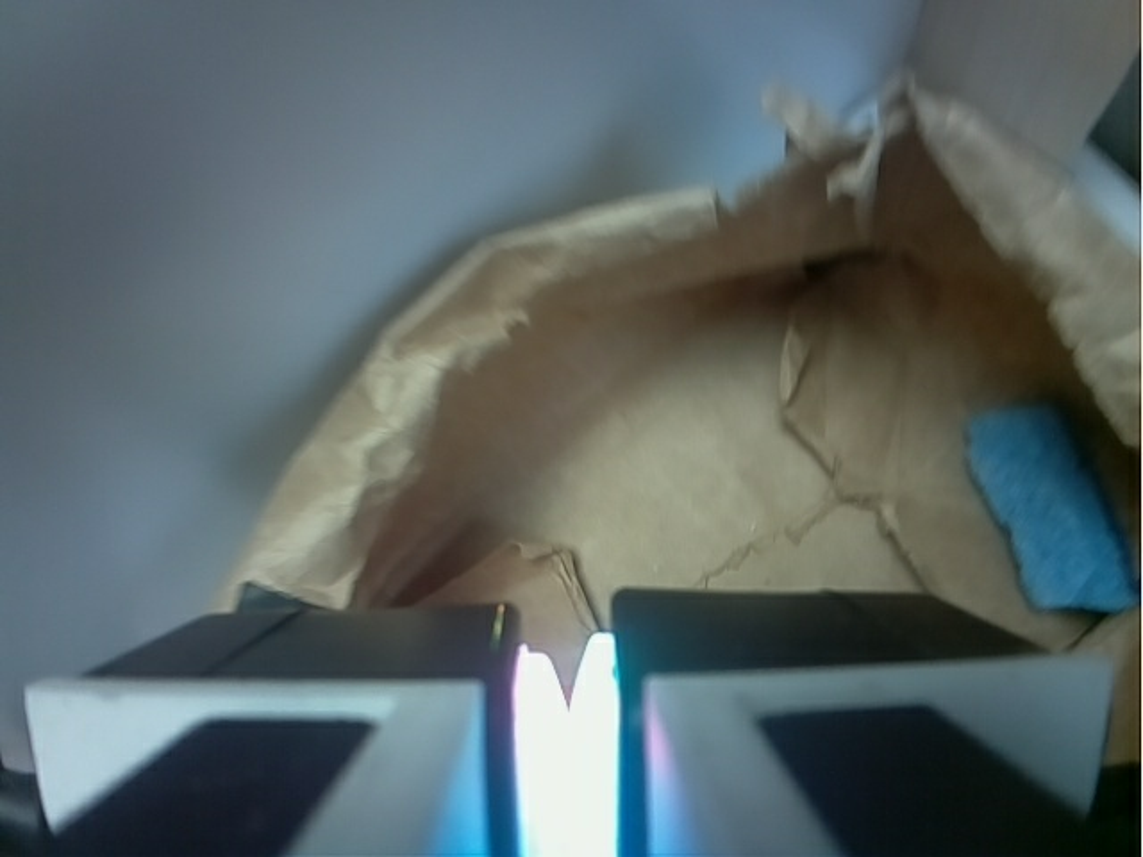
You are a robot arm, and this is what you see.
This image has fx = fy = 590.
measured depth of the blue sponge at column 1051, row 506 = 7.3 inches
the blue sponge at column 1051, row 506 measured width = 1.3 inches
